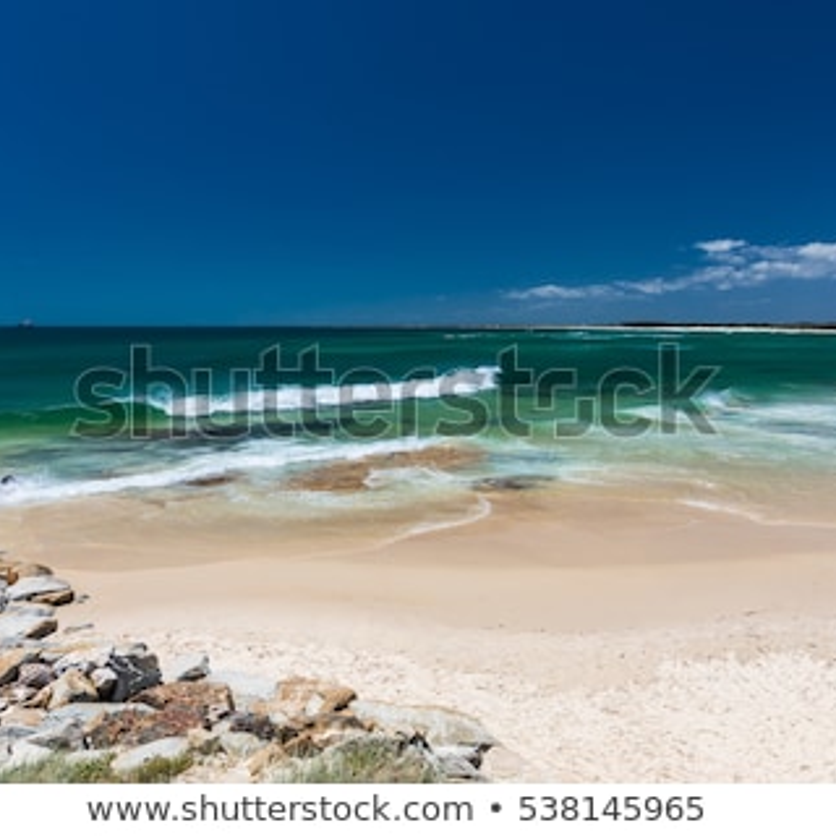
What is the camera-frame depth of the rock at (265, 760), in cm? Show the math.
Edges: (247, 774), (285, 748)
Actual size parallel to the image plane: about 31.0 cm
Size in the image = sqrt((285 - 247)^2 + (774 - 748)^2) = 46 px
Focal length: about 730 px
Distance from the camera = focal length * actual size / size in the image = 730 * 31.0 / 46 = 492.0 cm
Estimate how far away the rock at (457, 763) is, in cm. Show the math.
Edges: (433, 762), (482, 762)
Actual size parallel to the image plane: about 34.6 cm
Size in the image = 482 - 433 = 49 px
Distance from the camera = focal length * actual size / size in the image = 730 * 34.6 / 49 = 515.5 cm
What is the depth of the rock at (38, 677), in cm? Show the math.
Edges: (17, 676), (54, 676)
Actual size parallel to the image plane: about 33.4 cm
Size in the image = 54 - 17 = 37 px
Distance from the camera = focal length * actual size / size in the image = 730 * 33.4 / 37 = 659.0 cm
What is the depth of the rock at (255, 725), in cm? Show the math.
Edges: (230, 718), (277, 731)
Actual size parallel to the image plane: about 36.2 cm
Size in the image = sqrt((277 - 230)^2 + (731 - 718)^2) = 49 px
Distance from the camera = focal length * actual size / size in the image = 730 * 36.2 / 49 = 539.3 cm
